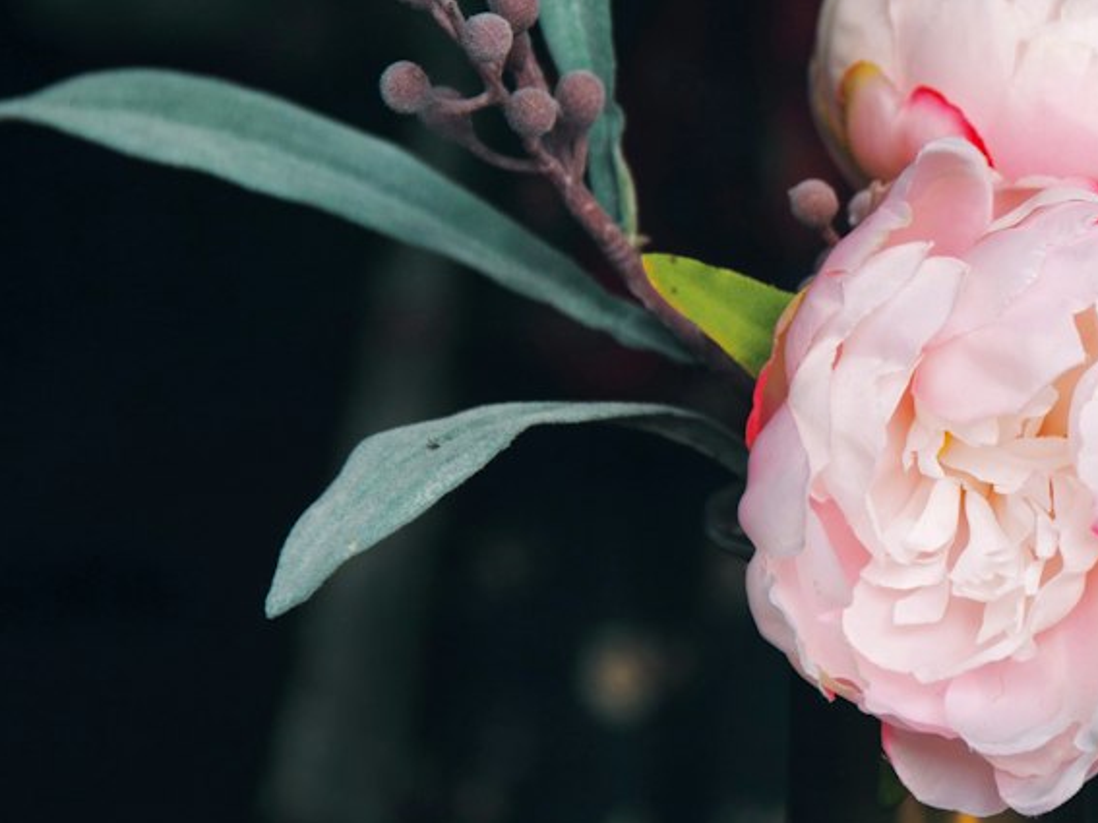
the pink and white flower at (990, 467) observed depth: 24.2 inches
depth reading for the spot at pixel (891, 618): 24.1 inches
depth of the spot at pixel (963, 235): 24.8 inches
range to the spot at pixel (1007, 731): 24.1 inches
